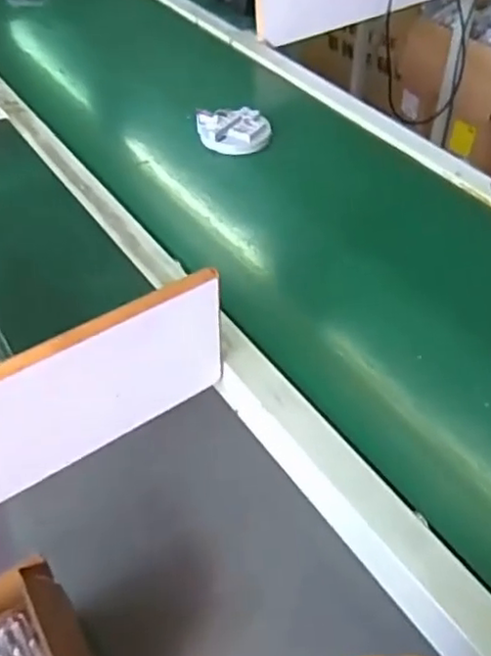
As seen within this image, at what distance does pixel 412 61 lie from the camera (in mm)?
1913

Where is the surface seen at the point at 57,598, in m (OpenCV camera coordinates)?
(-0.305, 0.438, 1.069)

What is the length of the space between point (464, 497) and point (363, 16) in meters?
0.992

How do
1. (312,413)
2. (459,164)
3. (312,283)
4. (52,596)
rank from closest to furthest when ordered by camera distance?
(312,413)
(459,164)
(52,596)
(312,283)

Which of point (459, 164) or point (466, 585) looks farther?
point (459, 164)

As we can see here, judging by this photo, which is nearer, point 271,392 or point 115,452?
point 271,392

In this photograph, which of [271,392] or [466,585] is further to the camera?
[271,392]

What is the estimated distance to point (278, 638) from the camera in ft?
4.326

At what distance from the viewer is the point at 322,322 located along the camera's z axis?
152.2 cm

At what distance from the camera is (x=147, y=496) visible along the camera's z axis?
1.360 meters

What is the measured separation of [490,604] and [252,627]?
948 millimetres

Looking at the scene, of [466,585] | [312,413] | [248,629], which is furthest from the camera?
[248,629]

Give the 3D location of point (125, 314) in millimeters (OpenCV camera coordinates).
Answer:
(-97, -11, 525)

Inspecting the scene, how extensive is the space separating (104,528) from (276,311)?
61.8 cm

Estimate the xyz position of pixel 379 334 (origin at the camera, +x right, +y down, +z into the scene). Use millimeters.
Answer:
(309, 15, 1477)

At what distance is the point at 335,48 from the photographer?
236.6cm

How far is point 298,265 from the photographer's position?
1507 mm

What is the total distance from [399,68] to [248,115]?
123.5cm

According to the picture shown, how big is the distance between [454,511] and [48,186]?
3.355 ft

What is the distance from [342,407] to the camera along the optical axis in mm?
1520

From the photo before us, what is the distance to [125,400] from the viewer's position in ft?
1.944

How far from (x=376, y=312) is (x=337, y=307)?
3.49 inches

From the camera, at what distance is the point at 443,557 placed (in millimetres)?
512
